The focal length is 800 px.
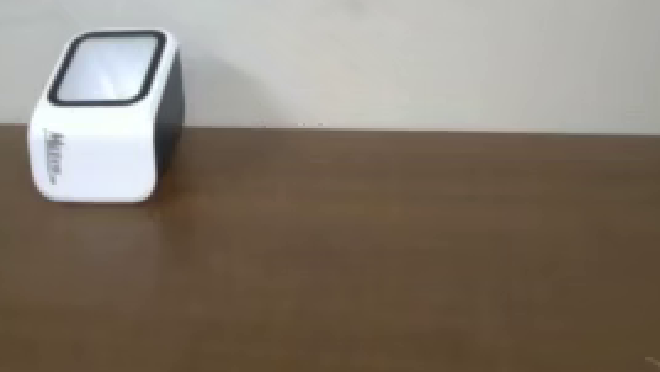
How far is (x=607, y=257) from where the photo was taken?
18.37 inches

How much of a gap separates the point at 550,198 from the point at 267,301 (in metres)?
0.206

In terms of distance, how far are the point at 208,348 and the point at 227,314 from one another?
0.099 feet

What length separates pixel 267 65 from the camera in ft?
2.059

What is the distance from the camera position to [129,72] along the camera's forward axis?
1.828 ft

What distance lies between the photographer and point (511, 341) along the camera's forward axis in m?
0.399

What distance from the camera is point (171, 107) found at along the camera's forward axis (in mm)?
574

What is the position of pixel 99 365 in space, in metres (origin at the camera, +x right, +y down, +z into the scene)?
(-0.116, 0.090, 0.388)

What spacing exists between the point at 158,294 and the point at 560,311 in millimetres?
215

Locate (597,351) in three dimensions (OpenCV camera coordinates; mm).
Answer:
(125, 79, 392)

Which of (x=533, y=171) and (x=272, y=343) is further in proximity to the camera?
(x=533, y=171)

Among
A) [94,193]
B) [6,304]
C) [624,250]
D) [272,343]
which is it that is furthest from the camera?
[94,193]

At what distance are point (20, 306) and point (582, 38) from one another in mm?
419

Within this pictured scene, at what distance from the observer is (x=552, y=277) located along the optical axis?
0.450 metres

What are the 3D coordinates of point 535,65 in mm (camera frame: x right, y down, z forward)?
(147, -87, 601)

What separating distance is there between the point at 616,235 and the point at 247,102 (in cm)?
29.8

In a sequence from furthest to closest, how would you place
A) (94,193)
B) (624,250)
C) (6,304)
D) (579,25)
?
(579,25)
(94,193)
(624,250)
(6,304)

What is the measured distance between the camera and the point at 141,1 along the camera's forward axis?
61.8 centimetres

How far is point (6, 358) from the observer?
39.3cm

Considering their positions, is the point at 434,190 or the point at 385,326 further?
the point at 434,190

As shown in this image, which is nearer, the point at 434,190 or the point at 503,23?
the point at 434,190

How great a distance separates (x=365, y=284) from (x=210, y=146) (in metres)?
0.224

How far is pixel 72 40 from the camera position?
589 mm
